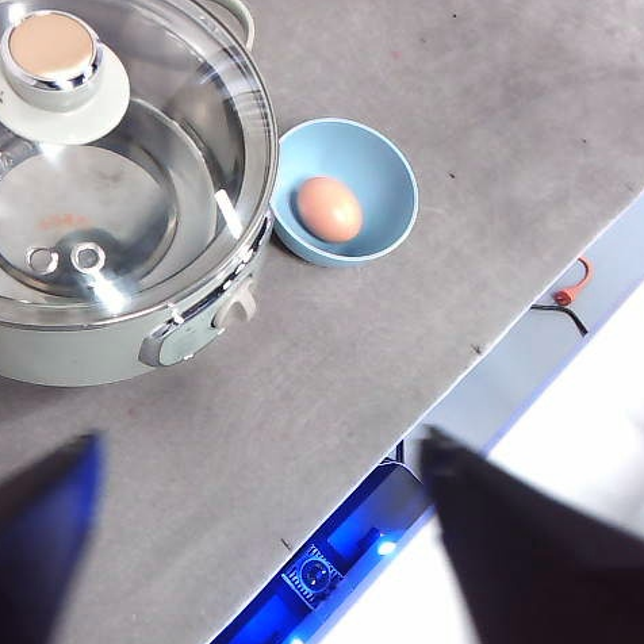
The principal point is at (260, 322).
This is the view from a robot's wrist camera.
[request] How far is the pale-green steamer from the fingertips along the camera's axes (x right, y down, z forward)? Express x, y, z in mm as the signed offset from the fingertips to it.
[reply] (-130, -11, 204)
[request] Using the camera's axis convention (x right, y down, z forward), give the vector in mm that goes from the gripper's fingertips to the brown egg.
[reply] (55, -116, 347)
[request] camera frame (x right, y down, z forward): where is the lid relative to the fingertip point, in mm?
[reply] (-76, -177, 323)
